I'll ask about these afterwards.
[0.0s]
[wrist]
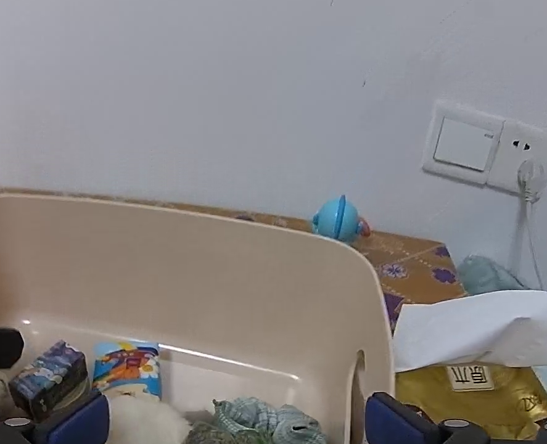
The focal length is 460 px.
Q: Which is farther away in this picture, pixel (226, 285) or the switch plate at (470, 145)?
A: I'd go with the switch plate at (470, 145).
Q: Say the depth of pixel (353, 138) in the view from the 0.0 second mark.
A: Its depth is about 52.2 centimetres.
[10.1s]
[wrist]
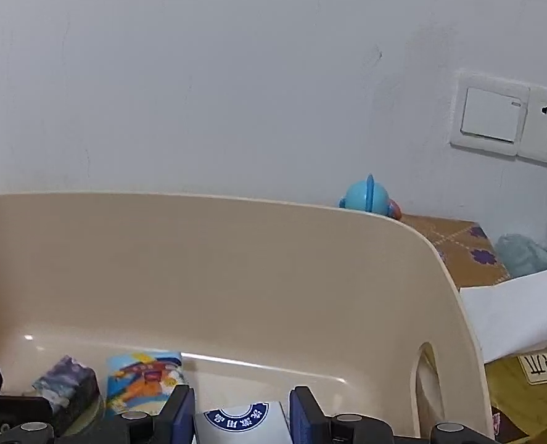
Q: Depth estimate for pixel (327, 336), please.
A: Close to 26.9 centimetres.
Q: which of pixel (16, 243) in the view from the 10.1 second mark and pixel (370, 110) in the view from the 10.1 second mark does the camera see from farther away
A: My answer is pixel (370, 110) in the view from the 10.1 second mark.
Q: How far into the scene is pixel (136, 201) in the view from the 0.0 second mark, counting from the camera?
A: I'd estimate 57.5 centimetres.
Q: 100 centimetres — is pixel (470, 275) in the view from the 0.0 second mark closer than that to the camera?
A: yes
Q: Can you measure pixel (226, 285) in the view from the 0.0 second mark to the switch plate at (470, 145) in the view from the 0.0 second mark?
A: Around 35.9 centimetres.
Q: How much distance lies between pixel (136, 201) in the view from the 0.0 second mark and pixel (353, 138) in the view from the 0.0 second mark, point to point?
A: The distance is about 28.1 centimetres.
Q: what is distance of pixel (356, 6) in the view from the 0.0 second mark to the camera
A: The camera is 45.3 centimetres from pixel (356, 6) in the view from the 0.0 second mark.
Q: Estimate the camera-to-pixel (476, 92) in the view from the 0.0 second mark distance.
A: It's roughly 48.3 centimetres from the lens.
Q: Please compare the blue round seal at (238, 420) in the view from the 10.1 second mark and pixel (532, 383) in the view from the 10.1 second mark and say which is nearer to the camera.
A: The blue round seal at (238, 420) in the view from the 10.1 second mark is closer to the camera.
